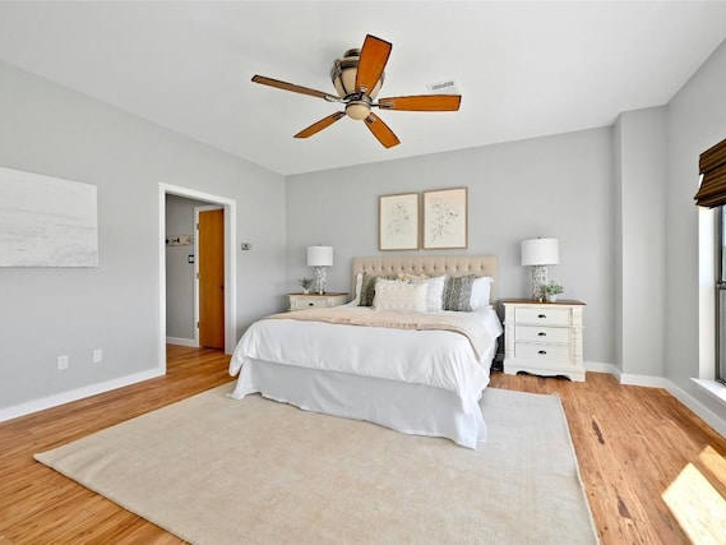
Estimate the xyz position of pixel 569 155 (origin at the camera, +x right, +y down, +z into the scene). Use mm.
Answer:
(2356, -1332, 3696)

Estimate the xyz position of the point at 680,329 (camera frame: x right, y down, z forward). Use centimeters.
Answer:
(275, 50, 278)

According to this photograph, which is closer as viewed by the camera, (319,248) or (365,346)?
(365,346)

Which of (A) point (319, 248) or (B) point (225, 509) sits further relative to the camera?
(A) point (319, 248)

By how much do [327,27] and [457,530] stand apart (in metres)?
2.81

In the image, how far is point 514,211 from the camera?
13.0 ft

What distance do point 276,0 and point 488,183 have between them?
303 cm

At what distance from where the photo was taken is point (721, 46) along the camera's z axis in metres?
2.19

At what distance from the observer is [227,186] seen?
4.45 m

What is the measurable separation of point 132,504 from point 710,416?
3615mm

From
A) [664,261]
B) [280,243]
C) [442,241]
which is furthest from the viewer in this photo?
[280,243]

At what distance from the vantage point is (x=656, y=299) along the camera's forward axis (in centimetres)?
309

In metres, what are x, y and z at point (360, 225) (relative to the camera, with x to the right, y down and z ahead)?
(-0.02, -0.70, 4.90)

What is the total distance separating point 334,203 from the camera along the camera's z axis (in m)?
5.09

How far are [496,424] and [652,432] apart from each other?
1019mm

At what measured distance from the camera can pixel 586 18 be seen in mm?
1993

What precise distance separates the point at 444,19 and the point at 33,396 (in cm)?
410

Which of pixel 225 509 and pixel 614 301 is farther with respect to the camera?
pixel 614 301

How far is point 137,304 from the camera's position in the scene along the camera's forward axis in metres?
3.47

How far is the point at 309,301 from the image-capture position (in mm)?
4752

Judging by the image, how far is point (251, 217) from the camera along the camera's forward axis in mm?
4854

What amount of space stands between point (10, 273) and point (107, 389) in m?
1.27

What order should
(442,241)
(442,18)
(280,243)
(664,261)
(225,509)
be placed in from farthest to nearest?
(280,243) > (442,241) > (664,261) > (442,18) > (225,509)
